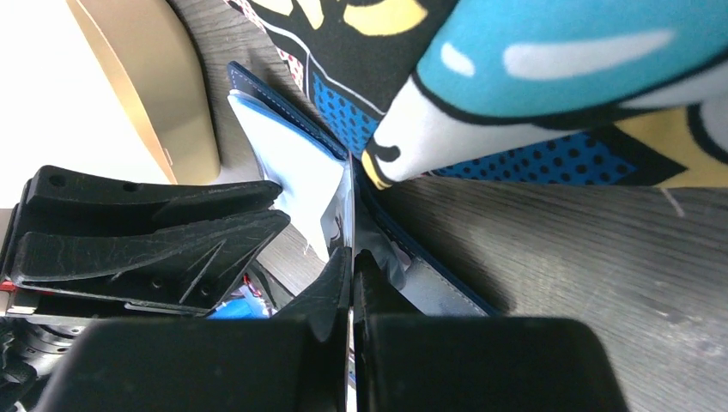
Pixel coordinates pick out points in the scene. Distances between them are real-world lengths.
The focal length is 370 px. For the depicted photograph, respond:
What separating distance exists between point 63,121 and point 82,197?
58.6cm

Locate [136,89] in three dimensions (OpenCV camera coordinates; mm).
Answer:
(-125, -68, 206)

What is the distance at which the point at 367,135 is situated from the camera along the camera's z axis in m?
0.092

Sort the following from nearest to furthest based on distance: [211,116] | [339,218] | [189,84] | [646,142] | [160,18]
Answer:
[646,142] → [339,218] → [160,18] → [189,84] → [211,116]

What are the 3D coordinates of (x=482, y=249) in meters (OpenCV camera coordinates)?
(0.039, 0.012, 0.119)

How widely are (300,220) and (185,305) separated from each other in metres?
0.082

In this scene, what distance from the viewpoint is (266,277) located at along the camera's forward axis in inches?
20.03

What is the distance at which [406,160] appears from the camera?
0.262 ft

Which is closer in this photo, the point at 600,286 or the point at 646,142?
the point at 646,142

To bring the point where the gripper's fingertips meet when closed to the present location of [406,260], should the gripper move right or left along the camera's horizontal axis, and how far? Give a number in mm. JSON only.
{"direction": "right", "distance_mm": 21}

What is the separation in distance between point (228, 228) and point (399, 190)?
106 mm

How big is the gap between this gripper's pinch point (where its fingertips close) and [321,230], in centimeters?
6.1

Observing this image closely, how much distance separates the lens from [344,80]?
84mm

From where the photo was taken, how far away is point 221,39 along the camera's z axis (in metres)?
0.189

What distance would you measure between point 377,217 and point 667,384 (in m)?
0.098

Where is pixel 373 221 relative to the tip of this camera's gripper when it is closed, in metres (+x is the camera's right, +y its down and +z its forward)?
(0.008, -0.013, 0.001)

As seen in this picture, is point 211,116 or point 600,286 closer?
point 600,286

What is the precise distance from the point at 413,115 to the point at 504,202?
46 mm

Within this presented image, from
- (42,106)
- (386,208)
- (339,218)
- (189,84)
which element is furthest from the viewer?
(42,106)

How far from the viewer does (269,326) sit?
3.4 centimetres

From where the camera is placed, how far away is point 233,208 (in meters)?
0.219

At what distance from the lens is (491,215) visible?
108 millimetres

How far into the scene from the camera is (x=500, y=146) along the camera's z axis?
0.211ft

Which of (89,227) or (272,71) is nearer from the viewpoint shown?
(272,71)

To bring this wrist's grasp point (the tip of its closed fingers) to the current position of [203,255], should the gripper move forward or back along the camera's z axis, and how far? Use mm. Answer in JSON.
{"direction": "forward", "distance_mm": 58}

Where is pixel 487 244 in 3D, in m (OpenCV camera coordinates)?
(0.040, 0.010, 0.116)

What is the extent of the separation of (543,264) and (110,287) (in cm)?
19.6
